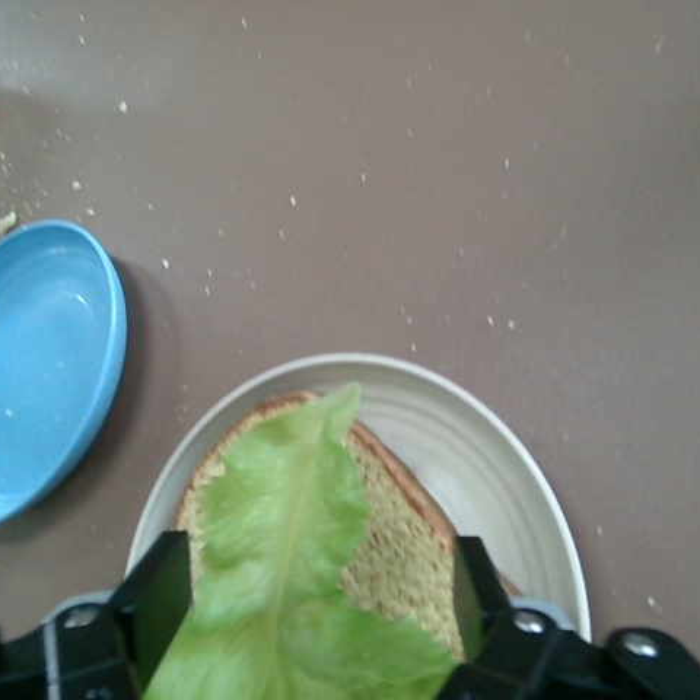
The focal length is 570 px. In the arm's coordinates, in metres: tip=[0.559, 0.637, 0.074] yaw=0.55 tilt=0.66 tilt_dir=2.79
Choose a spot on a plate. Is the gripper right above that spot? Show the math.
Plate: pixel (16, 365)
Where the gripper would land: (325, 557)
Gap right in the image ≈ -0.278 m
Gap up in the image ≈ 0.133 m
Image right, in the arm's axes = (cos(yaw), sin(yaw)) = (cos(0.55), sin(0.55)) = (0.853, 0.523)
Image up, in the arm's axes = (-sin(yaw), cos(yaw)) = (-0.523, 0.853)
Move = gap right · image right + gap up · image up = -0.278 · (0.853, 0.523) + 0.133 · (-0.523, 0.853) = (-0.307, -0.032) m
Goal = tip + move = (0.559, 0.637) + (-0.307, -0.032) = (0.252, 0.605) m
Length of the move = √((-0.307)² + (-0.032)²) = 0.309 m
Lined up (within 0.02 m)? 0.309 ≥ 0.02, so no
